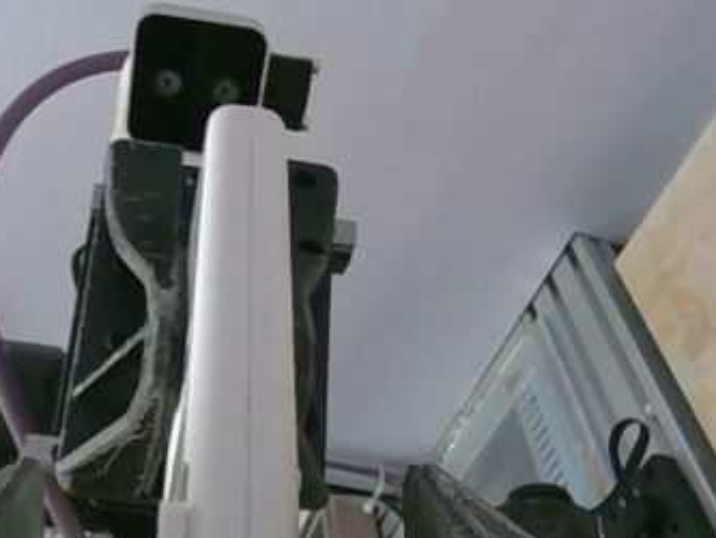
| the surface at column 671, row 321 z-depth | 23.9 inches |
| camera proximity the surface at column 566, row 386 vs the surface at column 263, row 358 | the surface at column 263, row 358 |
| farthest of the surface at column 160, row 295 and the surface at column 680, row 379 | the surface at column 680, row 379 |
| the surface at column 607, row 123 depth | 26.7 inches |
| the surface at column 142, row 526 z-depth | 13.4 inches |
